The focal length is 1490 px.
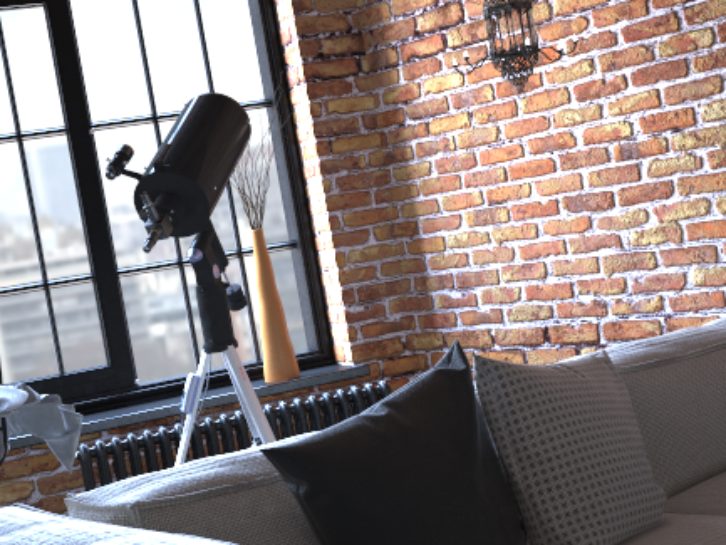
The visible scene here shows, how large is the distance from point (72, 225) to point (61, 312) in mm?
2449

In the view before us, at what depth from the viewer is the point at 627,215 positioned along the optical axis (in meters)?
4.39

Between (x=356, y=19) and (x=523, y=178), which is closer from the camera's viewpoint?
(x=523, y=178)

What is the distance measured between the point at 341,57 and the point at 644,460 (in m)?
2.87

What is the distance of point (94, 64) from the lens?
139 ft

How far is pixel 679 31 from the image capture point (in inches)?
162

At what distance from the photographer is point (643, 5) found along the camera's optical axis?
4212 millimetres

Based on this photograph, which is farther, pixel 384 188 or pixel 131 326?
pixel 131 326

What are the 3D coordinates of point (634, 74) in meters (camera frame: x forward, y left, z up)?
(4.28, -0.79, 0.58)

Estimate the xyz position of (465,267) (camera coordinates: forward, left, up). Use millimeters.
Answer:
(5043, -349, 17)

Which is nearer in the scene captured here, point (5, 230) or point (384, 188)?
point (384, 188)

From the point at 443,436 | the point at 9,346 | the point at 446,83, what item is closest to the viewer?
the point at 443,436

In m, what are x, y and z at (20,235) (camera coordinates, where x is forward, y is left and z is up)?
(41.88, 9.41, 1.02)

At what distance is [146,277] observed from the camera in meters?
42.5

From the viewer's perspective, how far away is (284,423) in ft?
16.3

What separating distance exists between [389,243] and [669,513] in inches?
102

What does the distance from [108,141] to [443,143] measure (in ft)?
125

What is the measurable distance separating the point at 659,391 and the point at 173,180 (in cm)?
164

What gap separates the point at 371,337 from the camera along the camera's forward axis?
5.28 meters

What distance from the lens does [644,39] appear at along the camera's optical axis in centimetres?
423

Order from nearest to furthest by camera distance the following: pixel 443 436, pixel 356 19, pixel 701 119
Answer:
pixel 443 436
pixel 701 119
pixel 356 19

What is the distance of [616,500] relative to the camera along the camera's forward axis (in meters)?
2.53

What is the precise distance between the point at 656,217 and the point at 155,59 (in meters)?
39.1
